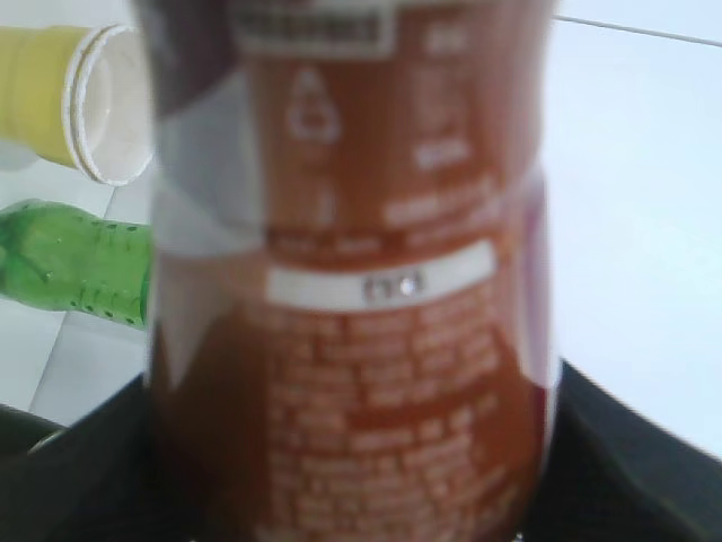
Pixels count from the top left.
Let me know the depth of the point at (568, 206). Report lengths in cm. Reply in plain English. The depth is 45.1 centimeters.
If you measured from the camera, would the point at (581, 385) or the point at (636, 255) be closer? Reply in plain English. Going with the point at (581, 385).
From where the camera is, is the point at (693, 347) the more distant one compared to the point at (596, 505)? yes
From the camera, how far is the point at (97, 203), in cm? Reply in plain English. It's about 35.9 centimeters away.
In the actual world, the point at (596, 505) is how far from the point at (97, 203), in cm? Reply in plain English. My estimate is 35.5 centimeters.
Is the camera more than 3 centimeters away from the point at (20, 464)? yes
